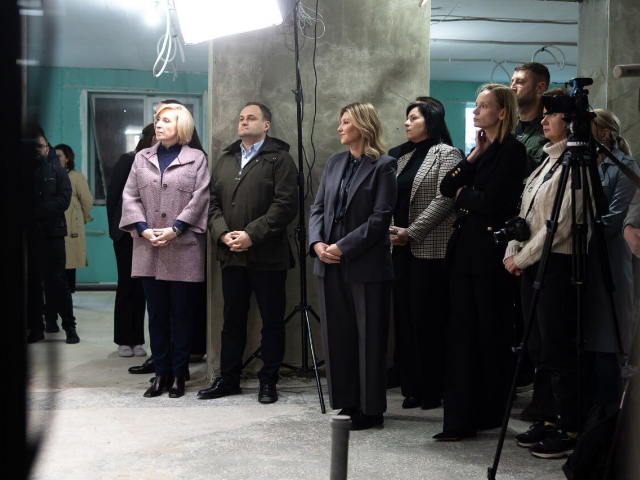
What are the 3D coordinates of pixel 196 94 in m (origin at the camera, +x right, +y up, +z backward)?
(-1.48, 1.75, -8.32)

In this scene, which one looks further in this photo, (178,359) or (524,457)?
(178,359)

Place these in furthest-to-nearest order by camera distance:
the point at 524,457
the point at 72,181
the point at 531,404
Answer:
the point at 72,181
the point at 531,404
the point at 524,457

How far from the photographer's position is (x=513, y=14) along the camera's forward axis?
20.2 ft

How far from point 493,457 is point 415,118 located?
153 cm

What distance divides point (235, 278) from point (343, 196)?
80 cm

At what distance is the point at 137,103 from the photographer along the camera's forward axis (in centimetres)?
833

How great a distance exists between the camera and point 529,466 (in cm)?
240

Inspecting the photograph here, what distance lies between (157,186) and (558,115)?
1.92 metres

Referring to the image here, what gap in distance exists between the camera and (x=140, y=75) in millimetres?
8266

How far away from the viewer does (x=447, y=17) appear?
245 inches

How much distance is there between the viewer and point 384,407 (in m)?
2.83

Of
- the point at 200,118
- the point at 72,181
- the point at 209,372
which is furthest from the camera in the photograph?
the point at 200,118

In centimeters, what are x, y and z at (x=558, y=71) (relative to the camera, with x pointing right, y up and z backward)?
(288, 203, -840)

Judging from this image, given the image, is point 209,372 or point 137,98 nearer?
point 209,372

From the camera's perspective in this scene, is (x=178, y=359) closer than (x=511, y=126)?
No

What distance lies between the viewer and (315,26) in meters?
3.70

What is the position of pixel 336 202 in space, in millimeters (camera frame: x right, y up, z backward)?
(70, 157, -2890)

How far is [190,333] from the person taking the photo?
3.44 m

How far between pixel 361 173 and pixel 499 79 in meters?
6.84

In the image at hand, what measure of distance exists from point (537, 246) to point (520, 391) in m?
1.44

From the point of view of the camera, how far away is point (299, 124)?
11.2ft

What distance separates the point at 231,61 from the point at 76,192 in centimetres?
272
